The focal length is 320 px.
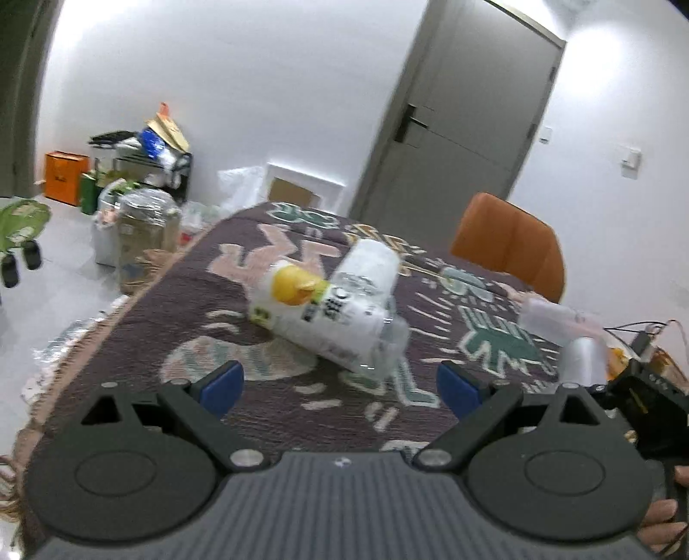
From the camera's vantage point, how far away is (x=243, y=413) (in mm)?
203

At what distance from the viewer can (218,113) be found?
1493 millimetres

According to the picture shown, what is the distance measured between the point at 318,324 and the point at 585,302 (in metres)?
1.230

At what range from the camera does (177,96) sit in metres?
1.417

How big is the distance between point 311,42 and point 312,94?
1.017ft

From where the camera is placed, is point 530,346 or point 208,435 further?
point 530,346

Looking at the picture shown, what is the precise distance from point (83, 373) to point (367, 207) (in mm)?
1725

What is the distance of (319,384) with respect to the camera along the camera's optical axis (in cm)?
24.9

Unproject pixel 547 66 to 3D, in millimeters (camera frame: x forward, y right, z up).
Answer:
(1277, 1245, 1338)

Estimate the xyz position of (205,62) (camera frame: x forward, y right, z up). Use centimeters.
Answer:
(133.0, -75.4, 125.0)

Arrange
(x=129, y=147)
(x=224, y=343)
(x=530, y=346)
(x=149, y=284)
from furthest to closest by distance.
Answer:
(x=129, y=147)
(x=530, y=346)
(x=149, y=284)
(x=224, y=343)

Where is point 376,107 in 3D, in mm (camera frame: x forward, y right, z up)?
(1495, 181, 958)

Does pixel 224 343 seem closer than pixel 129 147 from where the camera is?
Yes

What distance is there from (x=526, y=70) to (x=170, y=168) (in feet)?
6.818

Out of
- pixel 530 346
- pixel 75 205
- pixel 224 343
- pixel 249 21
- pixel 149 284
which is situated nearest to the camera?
pixel 224 343

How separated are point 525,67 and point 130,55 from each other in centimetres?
236.5

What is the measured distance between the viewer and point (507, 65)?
1.313 meters

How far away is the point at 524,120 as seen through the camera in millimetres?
1473

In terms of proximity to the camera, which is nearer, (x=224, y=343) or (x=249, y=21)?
(x=224, y=343)

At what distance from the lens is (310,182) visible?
1.681m

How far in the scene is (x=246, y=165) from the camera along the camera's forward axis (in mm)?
1655

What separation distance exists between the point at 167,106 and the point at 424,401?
6.469 ft

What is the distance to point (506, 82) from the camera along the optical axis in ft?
4.481
